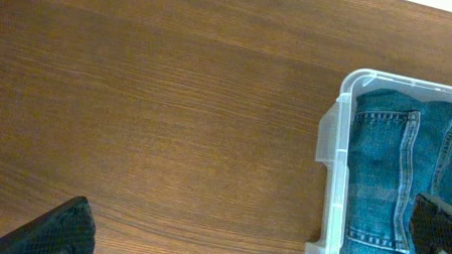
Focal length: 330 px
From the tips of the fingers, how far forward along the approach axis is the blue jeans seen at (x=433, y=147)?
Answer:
Approx. 21.3 centimetres.
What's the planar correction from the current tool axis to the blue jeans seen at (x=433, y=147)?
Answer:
18.8 centimetres to the right; 12.5 centimetres down.
